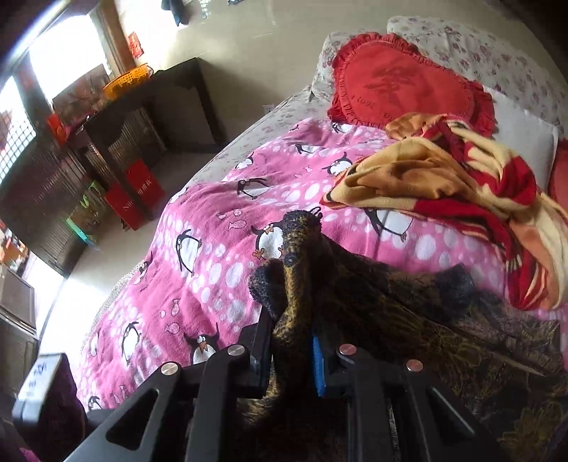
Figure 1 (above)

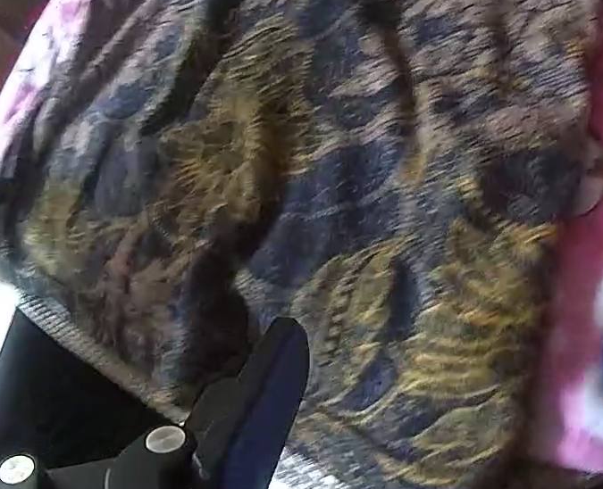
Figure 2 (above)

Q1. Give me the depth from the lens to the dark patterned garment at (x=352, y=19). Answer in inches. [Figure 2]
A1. 8.8

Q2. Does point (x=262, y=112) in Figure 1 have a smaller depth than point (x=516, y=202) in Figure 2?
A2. Nope

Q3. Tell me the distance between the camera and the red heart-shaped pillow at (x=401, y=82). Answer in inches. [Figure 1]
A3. 13.5

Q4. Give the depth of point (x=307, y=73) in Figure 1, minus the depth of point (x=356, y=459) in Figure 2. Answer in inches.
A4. 26.2

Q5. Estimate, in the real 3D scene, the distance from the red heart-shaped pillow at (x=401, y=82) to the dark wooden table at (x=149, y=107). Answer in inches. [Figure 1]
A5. 81.8

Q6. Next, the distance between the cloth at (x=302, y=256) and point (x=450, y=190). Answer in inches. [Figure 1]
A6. 6.2

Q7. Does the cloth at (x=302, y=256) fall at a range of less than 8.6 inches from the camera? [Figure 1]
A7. Yep

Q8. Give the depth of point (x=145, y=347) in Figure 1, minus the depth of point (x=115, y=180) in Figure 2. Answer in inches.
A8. -4.8

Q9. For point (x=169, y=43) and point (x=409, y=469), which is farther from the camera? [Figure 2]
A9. point (x=169, y=43)

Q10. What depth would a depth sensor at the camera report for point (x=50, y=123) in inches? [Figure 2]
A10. 15.3

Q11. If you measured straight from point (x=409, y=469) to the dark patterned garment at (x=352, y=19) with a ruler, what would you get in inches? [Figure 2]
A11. 7.0

